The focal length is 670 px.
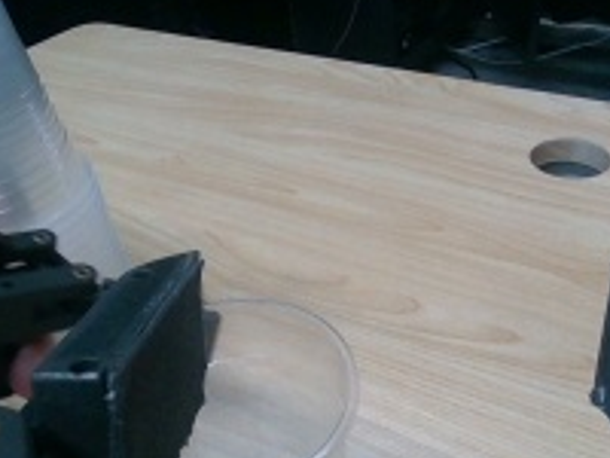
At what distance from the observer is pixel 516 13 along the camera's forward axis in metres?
1.81

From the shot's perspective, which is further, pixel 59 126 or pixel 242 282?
pixel 242 282

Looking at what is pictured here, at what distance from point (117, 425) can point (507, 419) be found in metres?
0.22

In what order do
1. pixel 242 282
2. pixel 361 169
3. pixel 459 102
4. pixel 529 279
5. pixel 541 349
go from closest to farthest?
pixel 541 349 < pixel 529 279 < pixel 242 282 < pixel 361 169 < pixel 459 102

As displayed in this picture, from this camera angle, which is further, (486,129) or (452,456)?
(486,129)

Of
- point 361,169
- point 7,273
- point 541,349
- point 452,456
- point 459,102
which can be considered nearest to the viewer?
point 7,273

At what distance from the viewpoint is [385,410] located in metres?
0.27

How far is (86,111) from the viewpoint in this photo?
21.89 inches

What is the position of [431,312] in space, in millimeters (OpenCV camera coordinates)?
(62, 41, 316)

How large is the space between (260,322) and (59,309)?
6.0cm

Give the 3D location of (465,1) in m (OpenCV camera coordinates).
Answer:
(0.490, -0.689, 2.039)

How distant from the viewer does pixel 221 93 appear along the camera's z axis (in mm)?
556

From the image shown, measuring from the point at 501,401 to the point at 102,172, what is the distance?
0.32 m

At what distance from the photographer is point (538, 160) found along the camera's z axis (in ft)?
1.43

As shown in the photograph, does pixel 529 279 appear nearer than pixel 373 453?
No

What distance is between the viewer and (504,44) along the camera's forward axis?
2.05 m

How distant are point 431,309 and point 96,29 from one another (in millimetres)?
560

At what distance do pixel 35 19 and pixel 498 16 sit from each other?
52.87 inches

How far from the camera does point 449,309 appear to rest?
1.042ft

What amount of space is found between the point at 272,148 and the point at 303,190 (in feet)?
0.20

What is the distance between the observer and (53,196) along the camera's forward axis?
0.25 m

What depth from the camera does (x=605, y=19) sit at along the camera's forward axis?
2044mm

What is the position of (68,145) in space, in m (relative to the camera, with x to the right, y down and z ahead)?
(-0.089, -0.031, 0.259)
